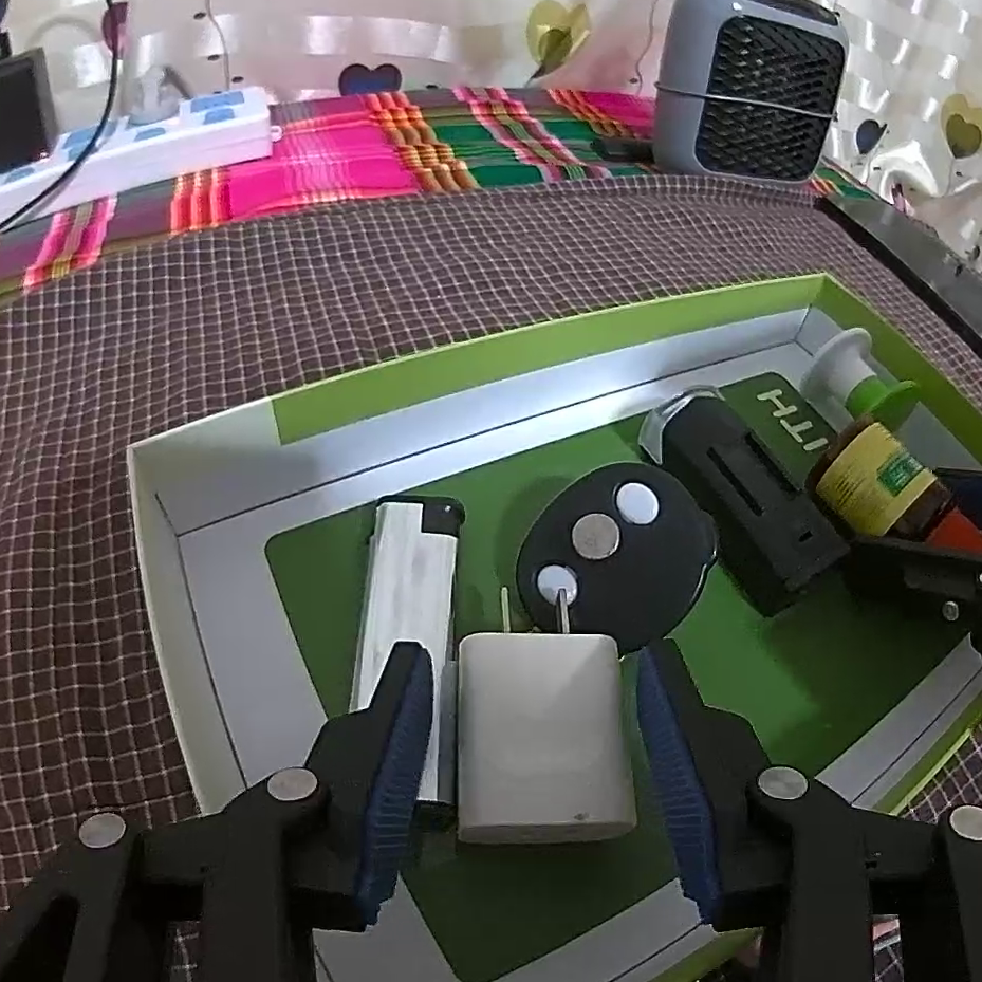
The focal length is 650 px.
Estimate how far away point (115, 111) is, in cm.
29.5
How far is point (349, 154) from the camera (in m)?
0.32
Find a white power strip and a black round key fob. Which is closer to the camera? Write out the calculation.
White power strip: at (223, 128), depth ≈ 28.7 cm
Black round key fob: at (623, 538), depth ≈ 14.4 cm
Comparison: 14.4 < 28.7
Answer: black round key fob
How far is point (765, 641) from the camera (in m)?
0.16
